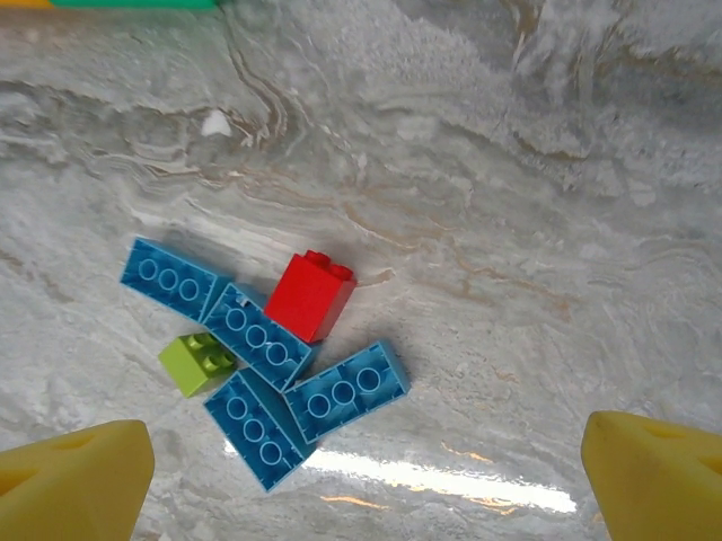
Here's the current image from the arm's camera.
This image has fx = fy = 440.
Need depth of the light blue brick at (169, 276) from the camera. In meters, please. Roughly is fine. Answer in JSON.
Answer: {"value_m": 0.27}
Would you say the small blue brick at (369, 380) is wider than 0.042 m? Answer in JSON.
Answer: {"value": false}
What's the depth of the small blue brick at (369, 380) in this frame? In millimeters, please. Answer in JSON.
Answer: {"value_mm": 242}
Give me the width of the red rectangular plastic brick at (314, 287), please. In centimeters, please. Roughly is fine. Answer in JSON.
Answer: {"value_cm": 4}
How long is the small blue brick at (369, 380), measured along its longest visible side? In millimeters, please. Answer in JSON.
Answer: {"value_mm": 66}
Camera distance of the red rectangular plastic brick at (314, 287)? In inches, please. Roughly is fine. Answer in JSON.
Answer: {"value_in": 9}
